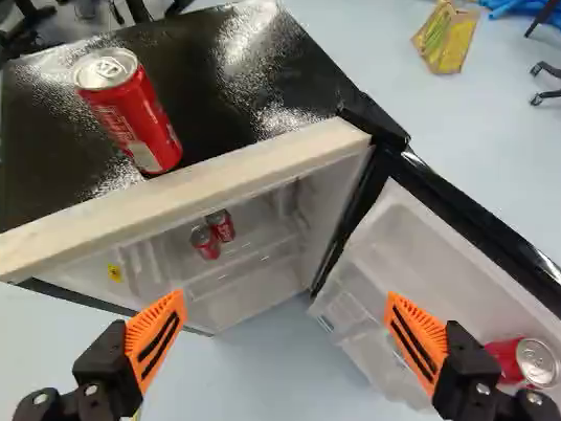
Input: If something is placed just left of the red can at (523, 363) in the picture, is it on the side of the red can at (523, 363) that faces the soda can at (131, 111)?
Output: yes
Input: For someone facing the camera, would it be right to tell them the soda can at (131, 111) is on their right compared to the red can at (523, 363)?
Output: yes
